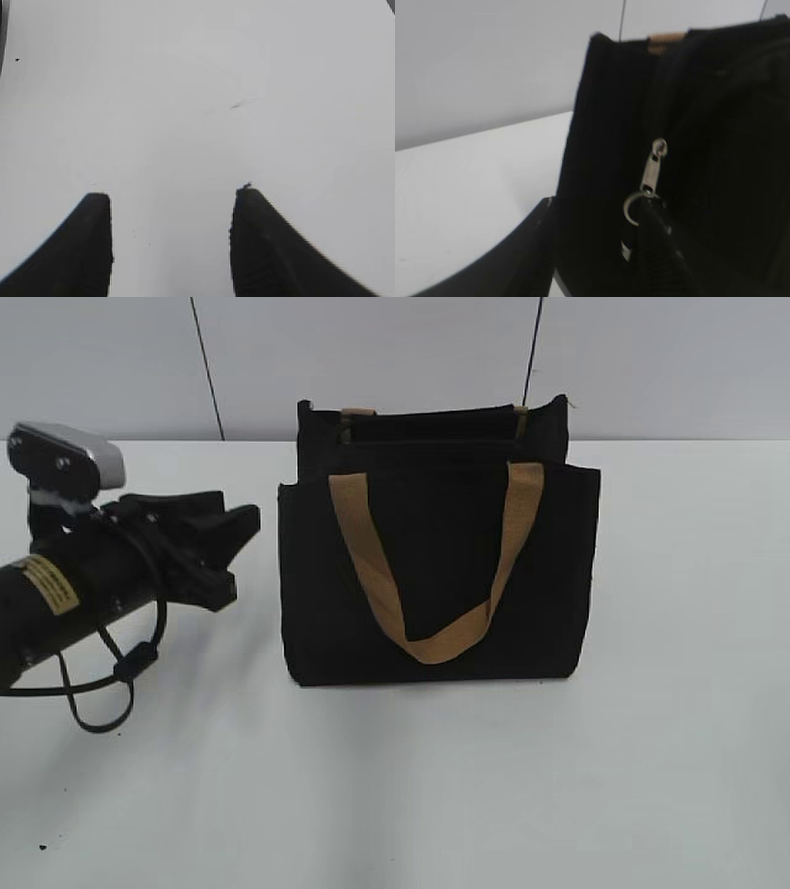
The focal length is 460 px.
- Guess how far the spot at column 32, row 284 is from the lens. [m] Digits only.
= 0.077
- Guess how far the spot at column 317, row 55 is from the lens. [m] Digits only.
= 0.406
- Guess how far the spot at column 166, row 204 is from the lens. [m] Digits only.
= 0.343
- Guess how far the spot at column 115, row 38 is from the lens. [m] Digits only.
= 0.421
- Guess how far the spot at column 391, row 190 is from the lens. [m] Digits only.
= 0.345
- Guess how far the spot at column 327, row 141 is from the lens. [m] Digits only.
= 0.365
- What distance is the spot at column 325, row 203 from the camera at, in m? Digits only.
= 0.341
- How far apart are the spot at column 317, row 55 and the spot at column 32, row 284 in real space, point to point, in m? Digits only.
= 0.368
